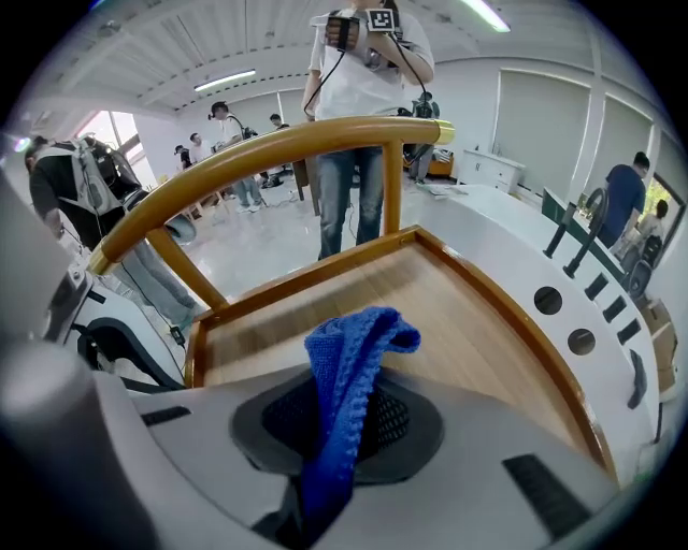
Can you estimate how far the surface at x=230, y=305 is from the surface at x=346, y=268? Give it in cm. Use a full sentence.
The distance of the surface at x=346, y=268 from the surface at x=230, y=305 is about 13.3 cm.
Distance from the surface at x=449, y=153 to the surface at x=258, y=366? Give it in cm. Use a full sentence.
The 3D distance between the surface at x=258, y=366 and the surface at x=449, y=153 comes to 422.7 cm.
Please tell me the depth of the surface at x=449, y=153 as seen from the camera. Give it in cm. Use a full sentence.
Looking through the camera, the surface at x=449, y=153 is about 241.8 cm away.
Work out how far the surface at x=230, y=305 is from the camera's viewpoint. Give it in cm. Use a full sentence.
The camera's distance to the surface at x=230, y=305 comes out to 15.4 cm.
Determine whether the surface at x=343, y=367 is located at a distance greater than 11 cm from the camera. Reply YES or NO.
NO
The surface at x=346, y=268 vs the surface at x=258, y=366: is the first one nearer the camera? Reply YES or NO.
NO
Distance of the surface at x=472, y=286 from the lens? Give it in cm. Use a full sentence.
The photo places the surface at x=472, y=286 at a depth of 13.9 cm.
